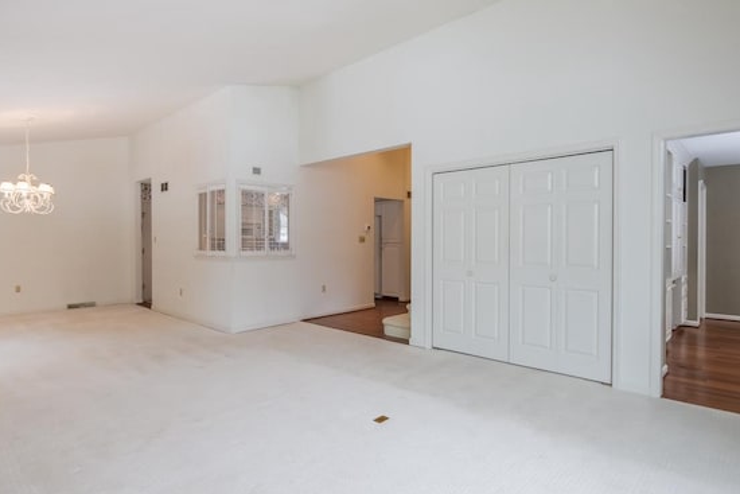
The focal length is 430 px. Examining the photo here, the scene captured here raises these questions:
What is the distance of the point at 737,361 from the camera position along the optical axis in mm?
4518

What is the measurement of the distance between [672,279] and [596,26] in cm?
305

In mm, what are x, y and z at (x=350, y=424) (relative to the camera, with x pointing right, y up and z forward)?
(-137, -1230, 2927)

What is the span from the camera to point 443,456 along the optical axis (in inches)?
98.6

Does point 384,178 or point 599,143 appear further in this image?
point 384,178

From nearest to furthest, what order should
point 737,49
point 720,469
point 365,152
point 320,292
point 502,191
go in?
point 720,469, point 737,49, point 502,191, point 365,152, point 320,292

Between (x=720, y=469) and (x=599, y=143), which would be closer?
(x=720, y=469)

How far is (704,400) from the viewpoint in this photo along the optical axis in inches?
135

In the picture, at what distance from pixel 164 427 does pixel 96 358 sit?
2.28m

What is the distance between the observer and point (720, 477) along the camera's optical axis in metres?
2.34

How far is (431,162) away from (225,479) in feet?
12.4

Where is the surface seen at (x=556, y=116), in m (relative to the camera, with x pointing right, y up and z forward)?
(1.72, 1.20, 4.03)

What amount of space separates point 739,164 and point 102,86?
30.1 ft

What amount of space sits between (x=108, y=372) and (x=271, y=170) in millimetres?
3463

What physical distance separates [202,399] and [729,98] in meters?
4.59

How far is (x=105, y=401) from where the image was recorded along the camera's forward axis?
10.8ft

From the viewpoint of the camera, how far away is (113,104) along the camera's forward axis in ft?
19.2

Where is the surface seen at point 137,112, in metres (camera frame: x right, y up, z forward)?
(-3.65, 2.11, 6.61)

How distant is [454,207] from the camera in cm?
482

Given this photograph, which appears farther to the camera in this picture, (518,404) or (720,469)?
(518,404)

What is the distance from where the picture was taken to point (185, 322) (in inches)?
259

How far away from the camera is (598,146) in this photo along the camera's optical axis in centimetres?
380

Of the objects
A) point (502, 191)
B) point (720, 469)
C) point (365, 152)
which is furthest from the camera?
point (365, 152)
